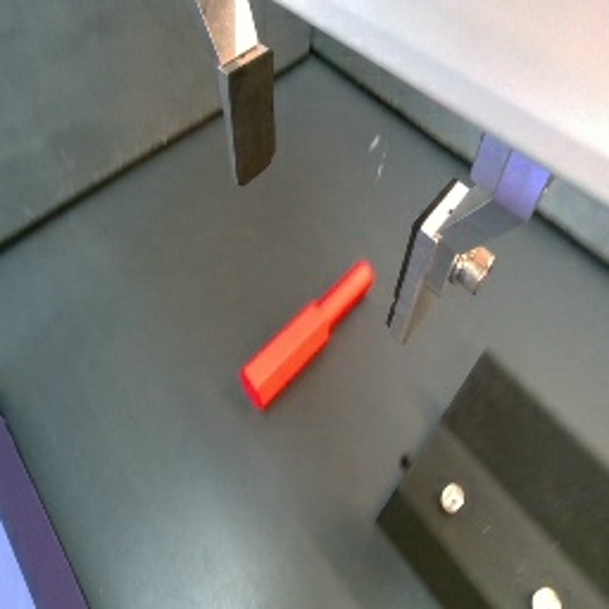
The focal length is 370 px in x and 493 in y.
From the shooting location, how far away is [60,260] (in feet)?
0.866

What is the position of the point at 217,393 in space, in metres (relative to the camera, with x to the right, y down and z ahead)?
(-0.048, 0.039, 0.223)

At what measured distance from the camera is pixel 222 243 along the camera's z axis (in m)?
0.277

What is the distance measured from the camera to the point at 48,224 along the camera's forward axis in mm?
279

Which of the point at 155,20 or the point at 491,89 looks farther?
the point at 155,20

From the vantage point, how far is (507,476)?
19.5cm

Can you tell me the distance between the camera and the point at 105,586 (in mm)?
176

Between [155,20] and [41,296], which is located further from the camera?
[155,20]

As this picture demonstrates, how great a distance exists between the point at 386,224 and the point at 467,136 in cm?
10.5

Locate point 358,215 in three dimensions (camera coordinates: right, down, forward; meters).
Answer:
(0.048, -0.055, 0.296)

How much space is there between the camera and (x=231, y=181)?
307mm

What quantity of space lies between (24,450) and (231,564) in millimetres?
125

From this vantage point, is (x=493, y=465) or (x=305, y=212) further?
(x=305, y=212)

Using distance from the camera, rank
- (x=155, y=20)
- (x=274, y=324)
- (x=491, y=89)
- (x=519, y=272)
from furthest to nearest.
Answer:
(x=155, y=20) → (x=519, y=272) → (x=274, y=324) → (x=491, y=89)

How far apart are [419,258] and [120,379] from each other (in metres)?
0.188

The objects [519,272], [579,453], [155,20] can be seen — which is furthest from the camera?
[155,20]

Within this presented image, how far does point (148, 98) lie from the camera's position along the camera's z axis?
30.7 centimetres

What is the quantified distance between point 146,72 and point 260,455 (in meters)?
0.251

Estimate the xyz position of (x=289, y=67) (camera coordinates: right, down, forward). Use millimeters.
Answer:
(-9, -188, 387)

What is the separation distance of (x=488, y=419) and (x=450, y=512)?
0.043m

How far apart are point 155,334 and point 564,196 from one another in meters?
0.314

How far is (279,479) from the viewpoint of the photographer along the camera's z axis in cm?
20.2

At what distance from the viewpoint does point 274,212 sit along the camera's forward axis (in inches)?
11.55
